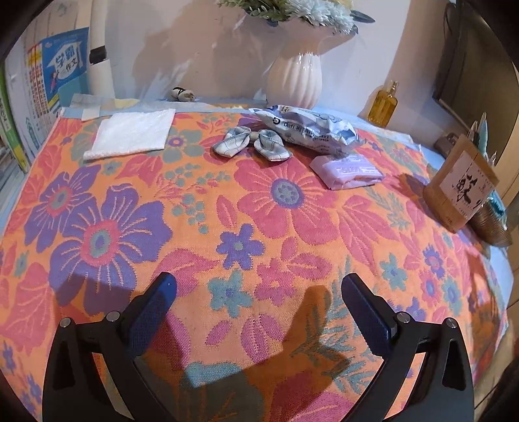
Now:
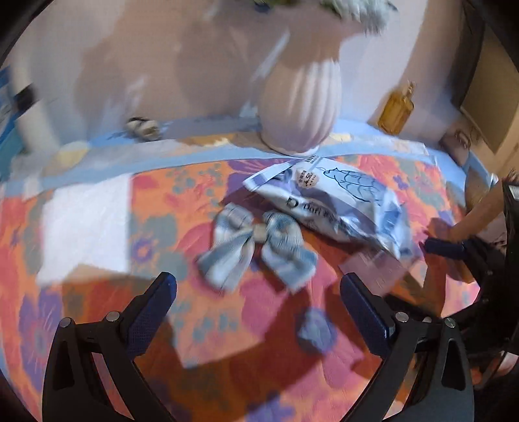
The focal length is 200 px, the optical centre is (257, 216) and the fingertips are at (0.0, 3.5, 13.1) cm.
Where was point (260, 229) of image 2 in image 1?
[254, 133]
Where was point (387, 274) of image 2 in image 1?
[347, 169]
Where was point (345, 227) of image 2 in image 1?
[310, 133]
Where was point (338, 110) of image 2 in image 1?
[318, 88]
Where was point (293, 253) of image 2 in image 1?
[274, 144]
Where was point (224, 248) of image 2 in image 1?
[230, 139]
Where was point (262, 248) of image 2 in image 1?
[254, 141]
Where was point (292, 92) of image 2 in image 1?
[285, 73]
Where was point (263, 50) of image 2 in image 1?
[272, 53]
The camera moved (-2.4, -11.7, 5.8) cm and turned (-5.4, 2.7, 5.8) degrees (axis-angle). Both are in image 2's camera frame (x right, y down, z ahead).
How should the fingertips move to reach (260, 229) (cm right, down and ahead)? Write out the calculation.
Same point in image 1: (254, 133)
Lens distortion: small
Without the rotation = (254, 133) rotated by (5.4, -2.7, -5.8) degrees = (234, 111)
Disparity in y = 111 - 229 = -118 px
Pixels from centre = 111 - 216 = -105 px
Depth = (focal length * move down - pixels from centre * move ahead) / disparity = (200 * (-11.7) - (-105) * 5.8) / (-118) = (-2340 - (-609)) / (-118) = -1731 / (-118) = 14.7 cm
Right of the camera = (x - centre x) * depth / focal length = (260 - 257) * 14.7 / 200 = 0.2 cm
Down from the camera = (y - centre y) * depth / focal length = (229 - 216) * 14.7 / 200 = 1.0 cm
Offset = (right, down, depth) - fingertips = (0.2, 1.0, 14.7) - (0.0, 3.5, 13.1) = (0.2, -2.5, 1.6) cm
Is that point where the fingertips would close? no
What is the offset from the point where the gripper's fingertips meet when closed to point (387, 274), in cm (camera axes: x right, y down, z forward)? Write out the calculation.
Same point in image 1: (347, 169)
Lens distortion: too large to triangulate
Depth by eye ≈ 12.6 cm
Right of the camera ≈ 10.1 cm
Down from the camera ≈ 4.5 cm
Offset = (right, down, depth) - fingertips = (10.1, 4.5, 12.6) - (0.0, 3.5, 13.1) = (10.1, 1.0, -0.5) cm
Is that point where the fingertips would close? no
